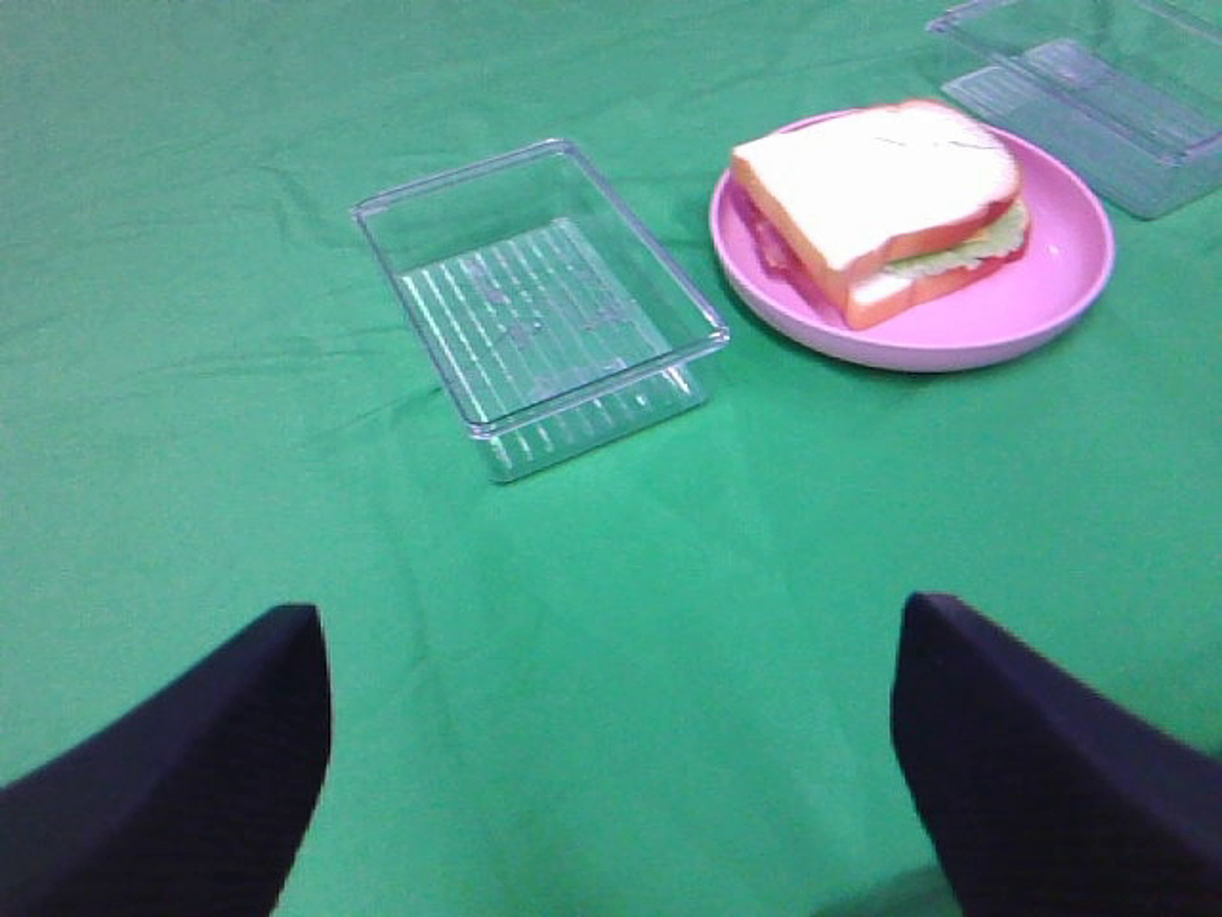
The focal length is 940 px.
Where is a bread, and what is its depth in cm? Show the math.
Pixel: (867, 190)
Edges: (787, 243), (1007, 149)
Apparent size = √((1007 − 787)² + (243 − 149)²) = 239 px
Physical size ≈ 13.2 cm
Depth = focal length × physical size / apparent size = 940 × 13.2 / 239 = 51.9 cm
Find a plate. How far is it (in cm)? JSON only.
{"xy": [995, 319], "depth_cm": 49.8}
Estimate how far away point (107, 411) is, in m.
0.492
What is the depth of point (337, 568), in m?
0.423
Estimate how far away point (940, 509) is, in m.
0.428
